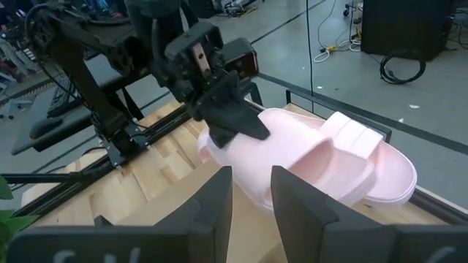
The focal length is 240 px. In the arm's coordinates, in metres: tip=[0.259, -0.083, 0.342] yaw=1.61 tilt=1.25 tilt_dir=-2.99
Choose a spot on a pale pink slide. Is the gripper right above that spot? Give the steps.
Pale pink slide: at (297, 149)
Spot straight below the gripper: below the image
Offset right in the image ≈ 0.024 m
Offset up in the image ≈ 0.087 m
Image right, in the arm's axes = (cos(yaw), sin(yaw)) = (cos(1.61), sin(1.61)) = (-0.039, 0.999)
Image up, in the arm's axes = (-sin(yaw), cos(yaw)) = (-0.999, -0.039)
Move = offset right * image right + offset up * image up = 0.024 * (-0.039, 0.999) + 0.087 * (-0.999, -0.039) = (-0.088, 0.021) m
Target = tip + move = (0.259, -0.083) + (-0.088, 0.021) = (0.171, -0.062) m
Length of the move = sqrt((-0.088)^2 + 0.021^2) = 0.090 m
Lined up (within 0.02 m)? 0.090 >= 0.02, so no
